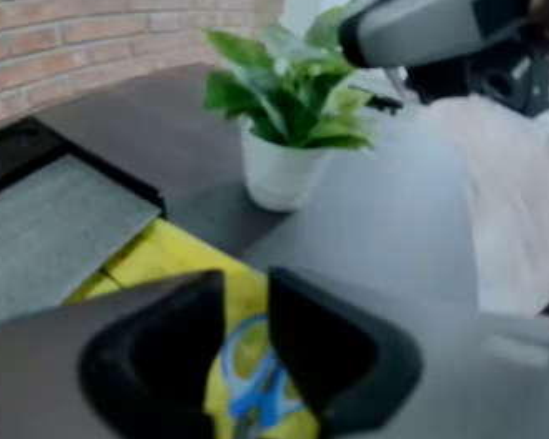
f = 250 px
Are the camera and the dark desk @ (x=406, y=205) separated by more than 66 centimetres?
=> No.
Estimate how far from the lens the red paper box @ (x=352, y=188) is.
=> I can't tell, because I don't see any red paper box.
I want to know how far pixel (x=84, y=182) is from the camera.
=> Around 19.9 centimetres.
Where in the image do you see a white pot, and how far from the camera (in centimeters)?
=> (x=283, y=175), 24.6 centimetres
